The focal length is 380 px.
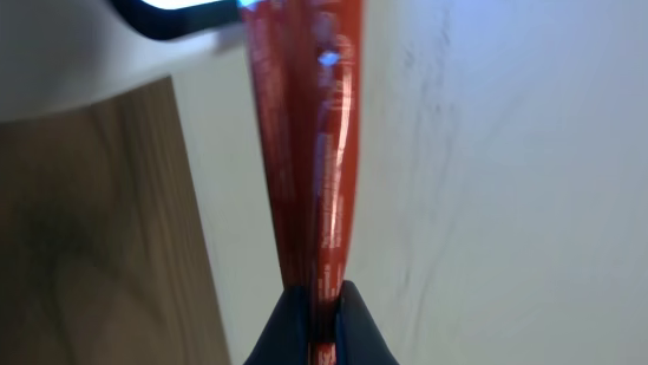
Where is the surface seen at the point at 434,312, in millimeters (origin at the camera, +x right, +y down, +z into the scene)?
(82, 96, 286)

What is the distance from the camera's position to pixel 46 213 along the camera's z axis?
135 millimetres

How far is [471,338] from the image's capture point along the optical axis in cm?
29.7

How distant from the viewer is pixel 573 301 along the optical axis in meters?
0.265

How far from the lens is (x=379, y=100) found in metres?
0.206

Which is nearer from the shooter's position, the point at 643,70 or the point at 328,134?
the point at 328,134

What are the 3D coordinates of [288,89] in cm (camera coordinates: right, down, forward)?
(-0.7, -1.9, 7.8)

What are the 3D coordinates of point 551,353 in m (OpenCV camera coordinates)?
(0.173, 0.130, 0.296)

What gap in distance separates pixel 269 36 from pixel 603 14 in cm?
17.2

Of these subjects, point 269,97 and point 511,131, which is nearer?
point 269,97

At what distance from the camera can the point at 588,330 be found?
10.96 inches

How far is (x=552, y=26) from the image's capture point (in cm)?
17.6

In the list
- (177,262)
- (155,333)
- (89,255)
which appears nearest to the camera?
(89,255)

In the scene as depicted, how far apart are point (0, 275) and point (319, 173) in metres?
0.114

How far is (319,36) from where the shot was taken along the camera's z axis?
75 millimetres

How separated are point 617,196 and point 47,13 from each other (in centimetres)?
26.6

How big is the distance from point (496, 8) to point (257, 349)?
0.588ft

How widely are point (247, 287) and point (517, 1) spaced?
255 millimetres

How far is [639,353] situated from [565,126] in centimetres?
20.7

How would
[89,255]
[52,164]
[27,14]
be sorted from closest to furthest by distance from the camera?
[27,14] < [52,164] < [89,255]

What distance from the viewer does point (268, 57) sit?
0.257ft

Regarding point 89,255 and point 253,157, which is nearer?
point 89,255

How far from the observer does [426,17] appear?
0.180 metres
